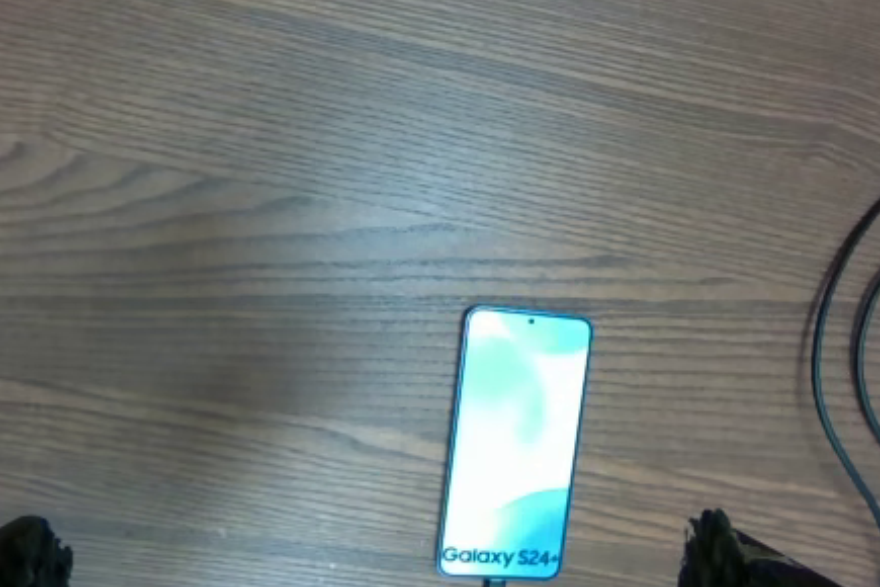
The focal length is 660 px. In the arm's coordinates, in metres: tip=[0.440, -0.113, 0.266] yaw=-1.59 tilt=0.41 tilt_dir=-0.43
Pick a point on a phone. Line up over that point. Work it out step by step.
Phone: at (526, 349)
Spot straight below the gripper: (296, 343)
Offset right in the image ≈ 0.129 m
Offset up in the image ≈ -0.004 m
Image right, in the arm's axes = (cos(yaw), sin(yaw)) = (cos(-1.59), sin(-1.59)) = (-0.019, -1.000)
Image up, in the arm's axes = (-sin(yaw), cos(yaw)) = (1.000, -0.019)
Move = offset right * image right + offset up * image up = 0.129 * (-0.019, -1.000) + (-0.004) * (1.000, -0.019) = (-0.006, -0.129) m
New position = tip + move = (0.440, -0.113) + (-0.006, -0.129) = (0.434, -0.242) m
Length of the move = sqrt((-0.006)^2 + (-0.129)^2) = 0.129 m
Lined up before the move (within 0.02 m)? 0.129 >= 0.02, so no
